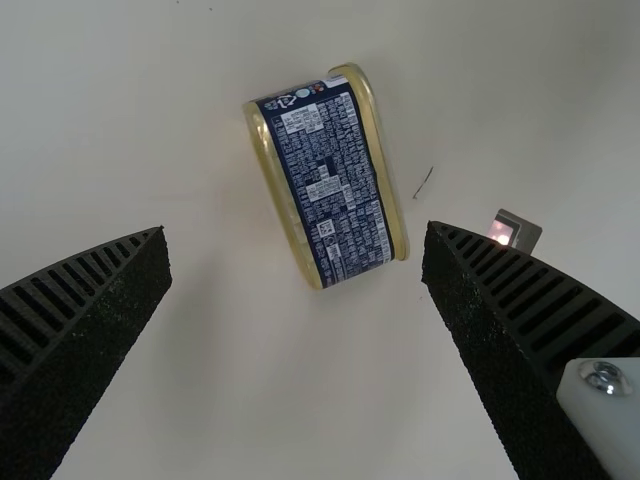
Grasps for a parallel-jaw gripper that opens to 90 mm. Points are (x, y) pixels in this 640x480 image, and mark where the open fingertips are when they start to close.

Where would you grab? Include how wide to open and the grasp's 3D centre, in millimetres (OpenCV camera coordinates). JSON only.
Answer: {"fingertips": [[248, 223], [393, 159]], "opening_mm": 84, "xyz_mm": [2, -26, 204]}

